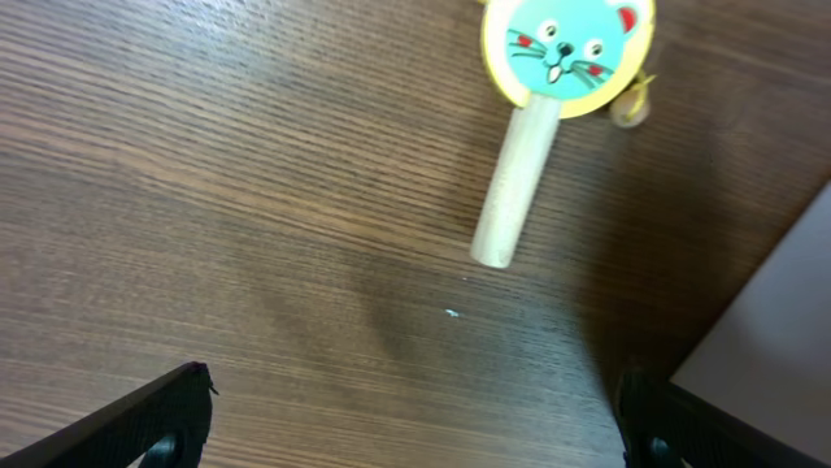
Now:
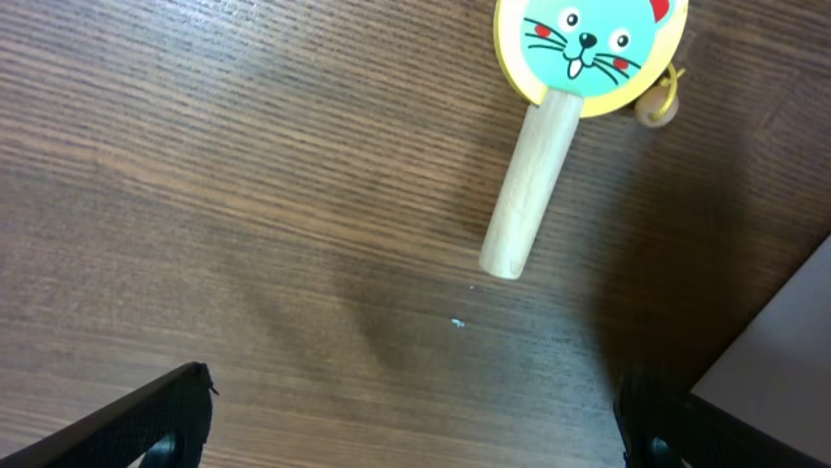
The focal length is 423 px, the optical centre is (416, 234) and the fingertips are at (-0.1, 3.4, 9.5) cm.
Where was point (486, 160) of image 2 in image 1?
[476, 159]
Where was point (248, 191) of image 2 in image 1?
[257, 188]
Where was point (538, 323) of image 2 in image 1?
[527, 312]
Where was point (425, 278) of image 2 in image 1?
[421, 270]
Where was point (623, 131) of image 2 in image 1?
[602, 132]
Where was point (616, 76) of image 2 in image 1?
[591, 81]
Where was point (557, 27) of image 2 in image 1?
[538, 37]
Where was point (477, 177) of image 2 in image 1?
[468, 174]
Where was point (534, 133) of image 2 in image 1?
[518, 133]
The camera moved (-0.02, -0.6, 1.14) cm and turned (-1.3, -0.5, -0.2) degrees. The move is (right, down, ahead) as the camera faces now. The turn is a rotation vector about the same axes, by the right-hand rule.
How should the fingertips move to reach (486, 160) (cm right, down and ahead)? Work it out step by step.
In image 1: (476, 159)
Lens distortion: small
With the camera's turn undone = (476, 159) rotated by (1.3, 0.5, 0.2) degrees = (480, 149)
Shift in y = 149 − 160 = -11 px
Pixels from centre = 149 − 234 = -85 px
Depth = (focal length × move down − pixels from centre × move ahead) ÷ shift = (423 × (-0.6) − (-85) × 1.14) ÷ (-11) = (-253.8 − (-96.9)) ÷ (-11) = -156.9 ÷ (-11) = 14.3 cm
Right of the camera = (x − centre x) × depth ÷ focal length = (486 − 416) × 14.3 ÷ 423 = 2.4 cm
Down from the camera = (y − centre y) × depth ÷ focal length = (160 − 234) × 14.3 ÷ 423 = -2.5 cm
Offset = (right, down, depth) − fingertips = (2.4, -2.5, 14.3) − (-0.1, 3.4, 9.5) = (2.5, -5.9, 4.8) cm
Between the fingers? no
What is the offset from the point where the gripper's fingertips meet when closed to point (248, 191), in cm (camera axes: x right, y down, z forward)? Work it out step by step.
In image 1: (257, 188)
Lens distortion: small, but the point shifts too little to triangulate reliably
Estimated depth ≈ 14.2 cm
Right of the camera = (x − centre x) × depth ÷ focal length = (248 − 416) × 14.2 ÷ 423 = -5.6 cm
Down from the camera = (y − centre y) × depth ÷ focal length = (191 − 234) × 14.2 ÷ 423 = -1.4 cm
Offset = (right, down, depth) − fingertips = (-5.6, -1.4, 14.2) − (-0.1, 3.4, 9.5) = (-5.5, -4.8, 4.7) cm
Between the fingers? no
